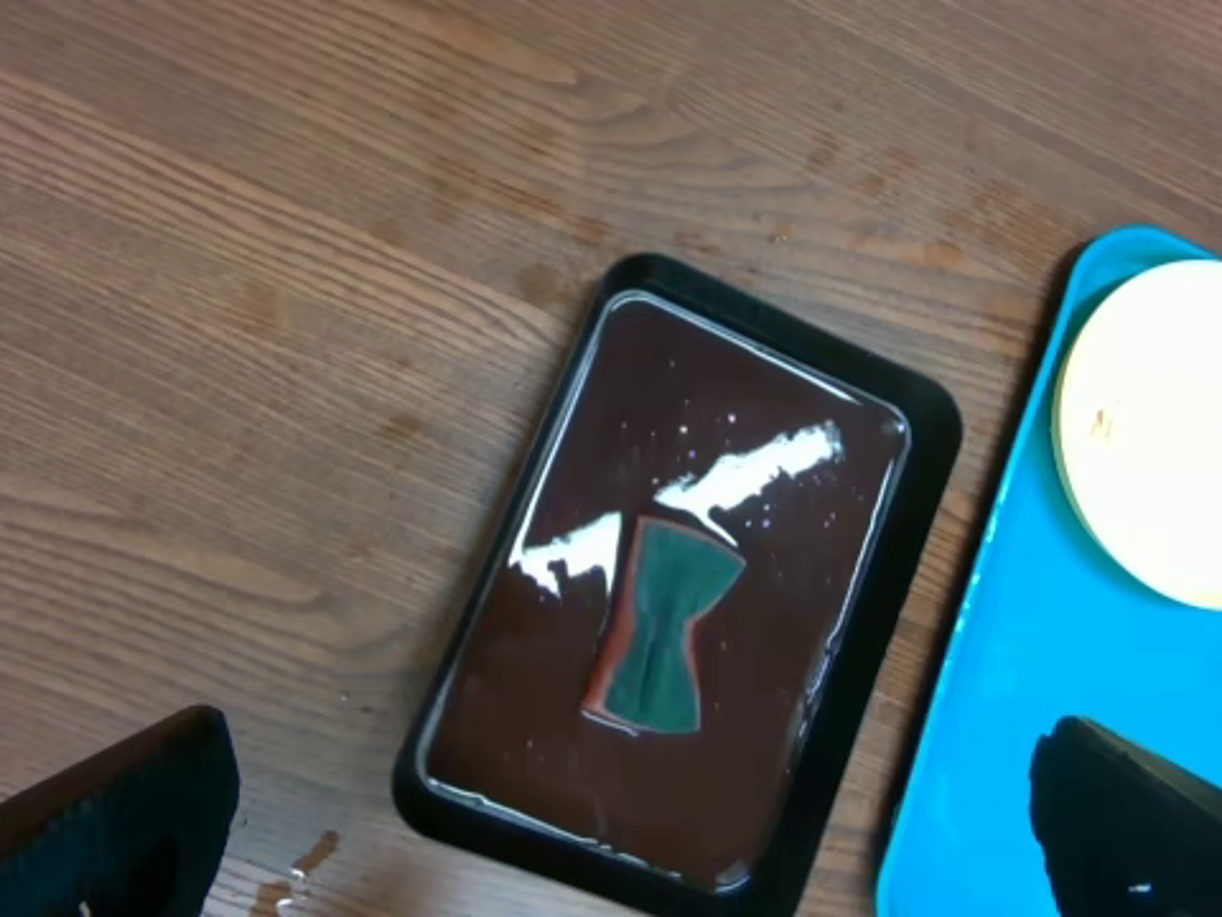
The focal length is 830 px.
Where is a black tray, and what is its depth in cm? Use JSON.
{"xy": [462, 824], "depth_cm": 37.1}
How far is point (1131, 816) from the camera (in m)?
0.08
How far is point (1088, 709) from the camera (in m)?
0.43
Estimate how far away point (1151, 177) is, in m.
0.47
